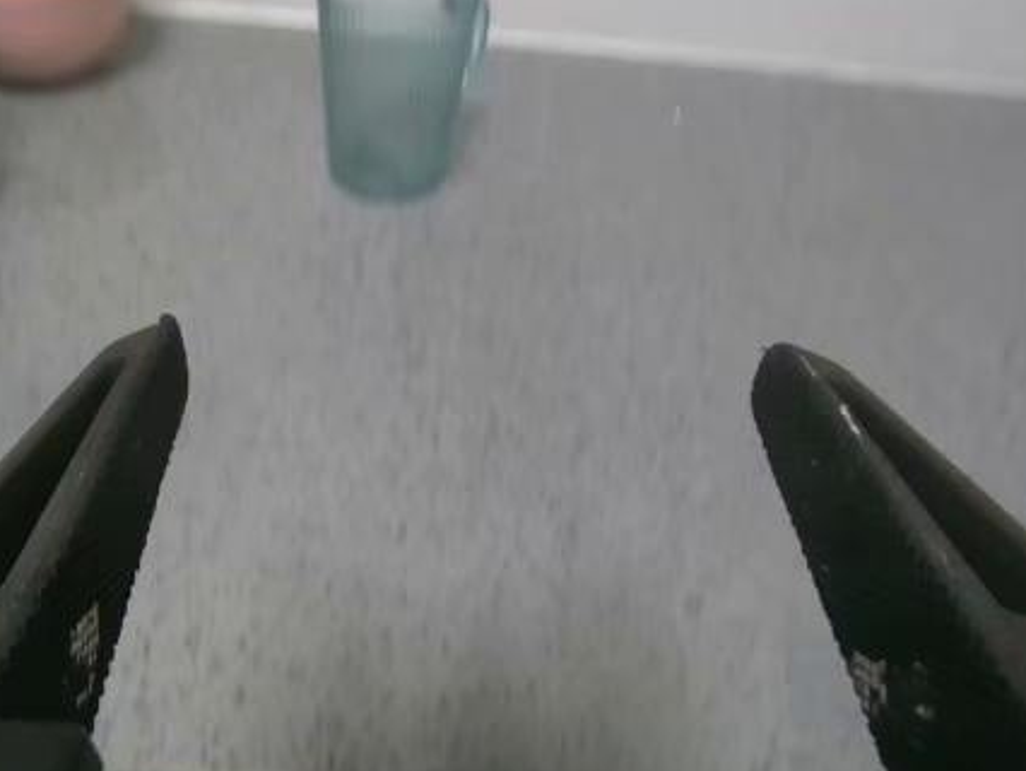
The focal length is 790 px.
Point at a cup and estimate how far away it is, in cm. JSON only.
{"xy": [396, 73], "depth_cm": 39.2}
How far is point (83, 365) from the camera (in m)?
0.347
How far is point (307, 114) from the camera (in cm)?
51.7
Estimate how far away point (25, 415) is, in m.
0.325
